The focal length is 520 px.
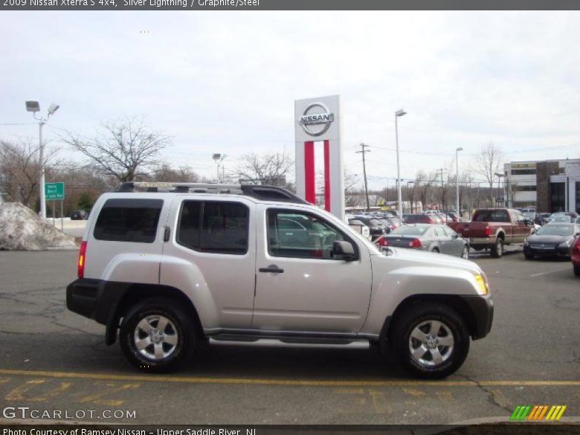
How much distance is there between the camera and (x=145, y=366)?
560cm

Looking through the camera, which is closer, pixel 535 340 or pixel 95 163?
pixel 535 340

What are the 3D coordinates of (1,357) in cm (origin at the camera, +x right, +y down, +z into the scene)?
(-353, 171, 629)

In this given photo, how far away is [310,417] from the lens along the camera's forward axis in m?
4.54

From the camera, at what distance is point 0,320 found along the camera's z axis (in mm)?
8322

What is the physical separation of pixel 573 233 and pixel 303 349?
17.0 meters

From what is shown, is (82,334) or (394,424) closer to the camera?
(394,424)

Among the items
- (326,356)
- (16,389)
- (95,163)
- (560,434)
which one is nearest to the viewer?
(560,434)

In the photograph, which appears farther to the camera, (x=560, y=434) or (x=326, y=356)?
(x=326, y=356)

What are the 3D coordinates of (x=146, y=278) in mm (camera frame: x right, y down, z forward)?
(-1559, 664, 5611)

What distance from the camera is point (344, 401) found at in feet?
16.3

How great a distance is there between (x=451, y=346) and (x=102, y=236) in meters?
4.07

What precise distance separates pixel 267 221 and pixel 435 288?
197 centimetres

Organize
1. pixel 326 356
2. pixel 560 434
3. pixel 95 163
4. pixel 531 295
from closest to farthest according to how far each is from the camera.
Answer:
pixel 560 434, pixel 326 356, pixel 531 295, pixel 95 163

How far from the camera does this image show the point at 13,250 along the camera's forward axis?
22.5m

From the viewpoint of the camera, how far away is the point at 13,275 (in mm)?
13849

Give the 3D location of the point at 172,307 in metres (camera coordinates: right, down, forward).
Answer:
(-1.27, 0.98, 5.60)

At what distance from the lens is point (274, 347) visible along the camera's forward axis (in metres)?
6.93

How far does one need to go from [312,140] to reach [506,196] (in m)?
56.5

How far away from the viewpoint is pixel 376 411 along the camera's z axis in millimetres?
4678

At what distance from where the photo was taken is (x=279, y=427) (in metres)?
4.32

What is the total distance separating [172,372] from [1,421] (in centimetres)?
177

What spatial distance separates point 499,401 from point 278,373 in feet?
7.55
